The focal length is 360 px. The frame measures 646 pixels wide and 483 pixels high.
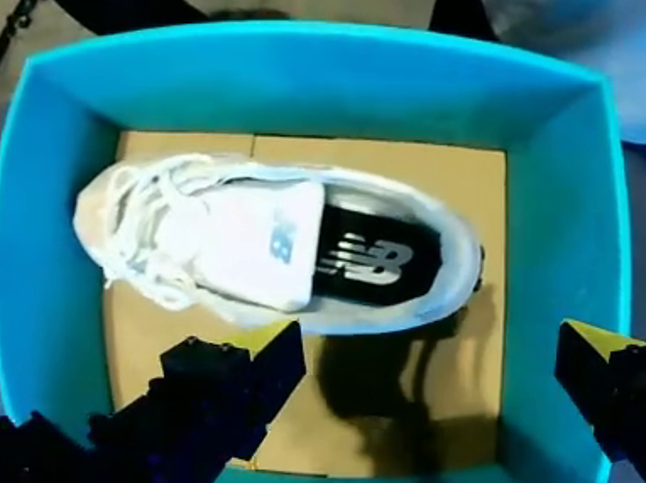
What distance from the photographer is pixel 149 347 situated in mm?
277

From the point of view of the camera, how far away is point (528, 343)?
217mm

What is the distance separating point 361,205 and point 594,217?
141 millimetres

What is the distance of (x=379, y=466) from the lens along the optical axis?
25.8 cm

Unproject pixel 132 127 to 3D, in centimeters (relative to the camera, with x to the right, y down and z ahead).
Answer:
(-18.0, -9.2, 28.0)

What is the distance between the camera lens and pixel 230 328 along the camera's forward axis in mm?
273

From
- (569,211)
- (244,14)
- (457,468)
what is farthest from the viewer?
(244,14)

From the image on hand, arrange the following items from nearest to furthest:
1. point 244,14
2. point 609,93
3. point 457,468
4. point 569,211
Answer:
point 609,93 < point 569,211 < point 457,468 < point 244,14

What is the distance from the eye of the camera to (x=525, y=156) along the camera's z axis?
8.98 inches

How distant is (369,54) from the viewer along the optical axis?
155 millimetres

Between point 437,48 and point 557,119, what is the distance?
10.5 centimetres

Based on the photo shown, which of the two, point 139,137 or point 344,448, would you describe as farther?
point 139,137

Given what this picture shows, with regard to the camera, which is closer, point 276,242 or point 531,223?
point 276,242

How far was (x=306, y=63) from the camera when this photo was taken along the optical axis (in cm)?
16.9

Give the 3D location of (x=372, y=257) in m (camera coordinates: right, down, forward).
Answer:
(0.031, 0.010, 0.223)

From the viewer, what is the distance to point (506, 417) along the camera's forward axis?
241 millimetres

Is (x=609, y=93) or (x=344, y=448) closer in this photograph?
(x=609, y=93)

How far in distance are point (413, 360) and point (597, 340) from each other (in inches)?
7.71

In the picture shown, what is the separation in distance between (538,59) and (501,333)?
21.2 centimetres

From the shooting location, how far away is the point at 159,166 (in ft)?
0.595

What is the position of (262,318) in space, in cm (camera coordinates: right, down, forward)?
(-3.1, 3.8, 17.5)

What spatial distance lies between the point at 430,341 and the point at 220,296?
0.163 m

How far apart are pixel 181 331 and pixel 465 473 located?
0.862 feet
